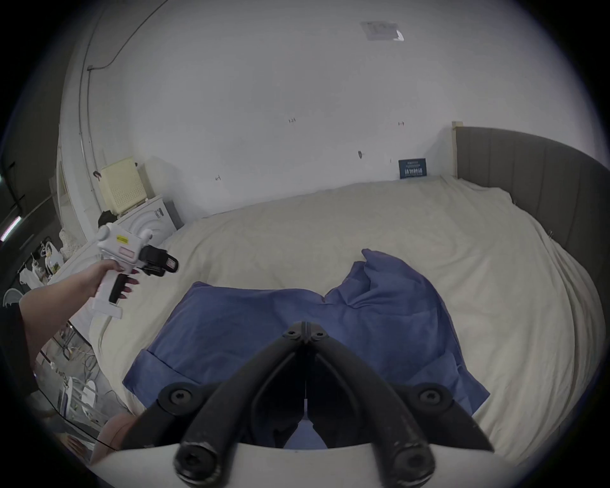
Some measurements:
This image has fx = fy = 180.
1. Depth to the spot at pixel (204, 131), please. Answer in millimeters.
963 millimeters
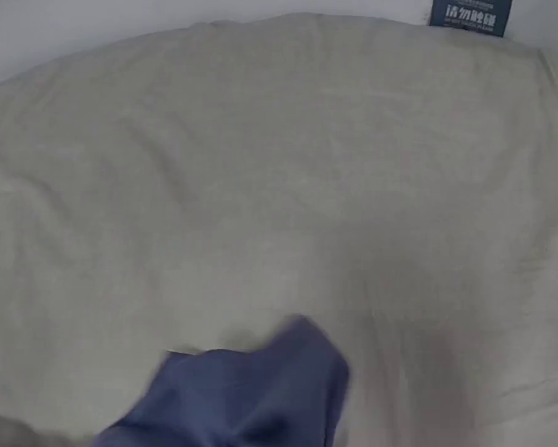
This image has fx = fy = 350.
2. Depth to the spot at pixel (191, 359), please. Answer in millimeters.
217 millimeters
